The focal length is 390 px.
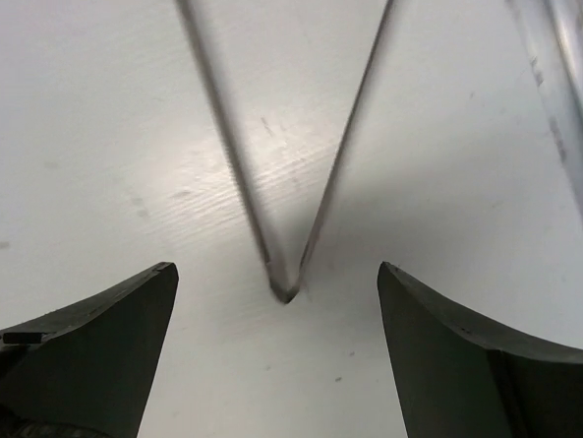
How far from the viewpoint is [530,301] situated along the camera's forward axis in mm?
262

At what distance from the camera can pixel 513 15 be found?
24.4cm

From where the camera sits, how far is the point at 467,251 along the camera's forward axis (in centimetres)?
26.1

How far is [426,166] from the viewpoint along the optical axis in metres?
0.257

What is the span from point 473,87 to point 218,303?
0.744 feet

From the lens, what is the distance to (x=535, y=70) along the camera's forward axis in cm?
24.6

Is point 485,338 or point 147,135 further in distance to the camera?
point 147,135

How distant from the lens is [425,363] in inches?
3.84

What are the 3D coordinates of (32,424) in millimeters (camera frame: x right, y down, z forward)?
(-48, 38, 69)

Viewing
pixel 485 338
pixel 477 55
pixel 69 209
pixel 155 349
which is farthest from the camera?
pixel 69 209

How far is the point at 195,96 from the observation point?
263 mm

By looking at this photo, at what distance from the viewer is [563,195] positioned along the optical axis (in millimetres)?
253

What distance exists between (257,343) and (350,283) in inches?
3.18

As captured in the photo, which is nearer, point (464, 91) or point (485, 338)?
point (485, 338)

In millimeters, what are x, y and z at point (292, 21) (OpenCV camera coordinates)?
(1, -129, 254)

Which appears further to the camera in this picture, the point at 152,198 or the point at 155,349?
the point at 152,198

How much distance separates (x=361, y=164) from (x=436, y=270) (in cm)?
8.9

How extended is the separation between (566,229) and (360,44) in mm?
185

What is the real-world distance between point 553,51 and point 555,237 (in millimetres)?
120

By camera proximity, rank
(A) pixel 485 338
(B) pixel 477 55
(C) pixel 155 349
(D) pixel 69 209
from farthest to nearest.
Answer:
(D) pixel 69 209 > (B) pixel 477 55 > (C) pixel 155 349 > (A) pixel 485 338

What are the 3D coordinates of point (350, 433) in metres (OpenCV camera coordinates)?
(0.044, 0.160, 0.281)

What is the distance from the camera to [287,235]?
0.882ft

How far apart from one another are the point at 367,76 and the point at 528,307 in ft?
0.632
